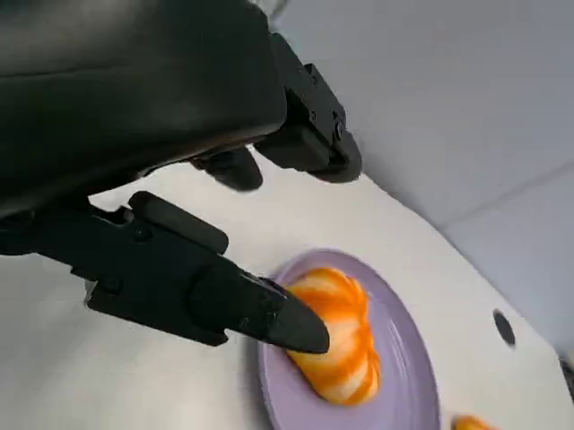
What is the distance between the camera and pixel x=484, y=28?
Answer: Its depth is about 15.4 in.
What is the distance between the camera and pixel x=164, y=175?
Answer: Its depth is about 10.9 in.
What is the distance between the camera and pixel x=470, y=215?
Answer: Its depth is about 20.8 in.
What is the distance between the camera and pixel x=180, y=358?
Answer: Its depth is about 8.6 in.
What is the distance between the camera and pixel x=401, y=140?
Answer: Its depth is about 19.7 in.
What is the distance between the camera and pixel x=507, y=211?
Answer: Its depth is about 19.8 in.
